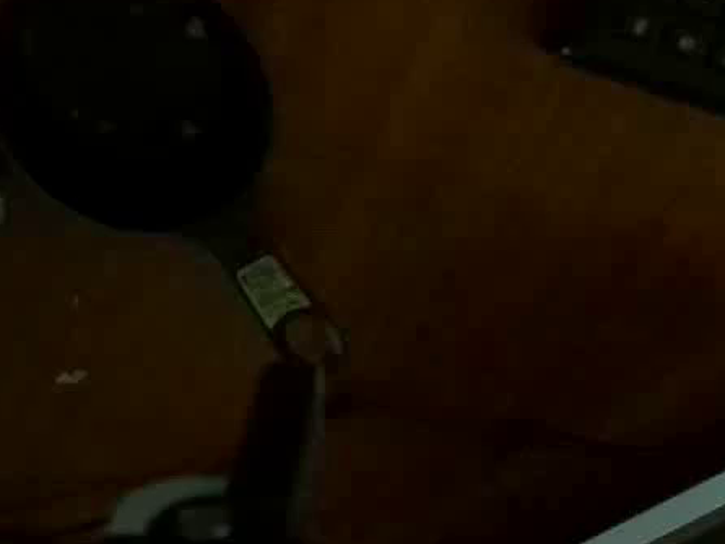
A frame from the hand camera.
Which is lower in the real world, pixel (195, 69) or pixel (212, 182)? pixel (195, 69)
